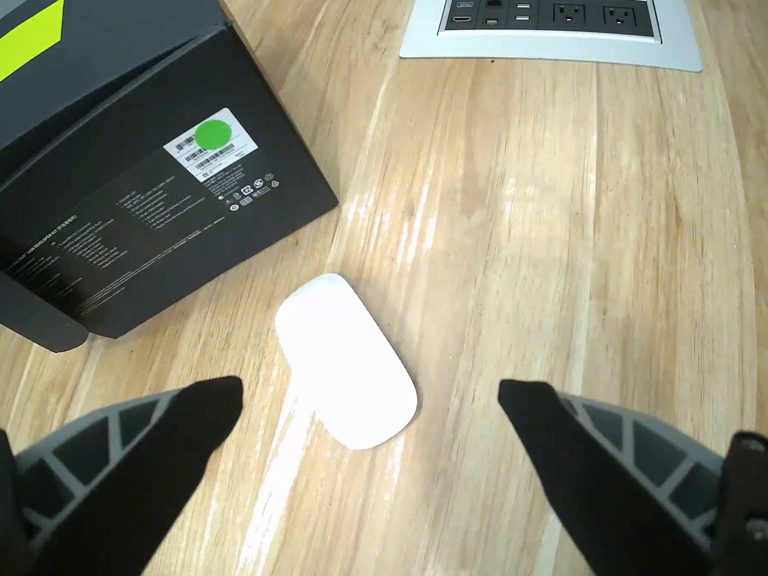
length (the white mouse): 11.2 cm
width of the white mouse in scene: 6.6 cm
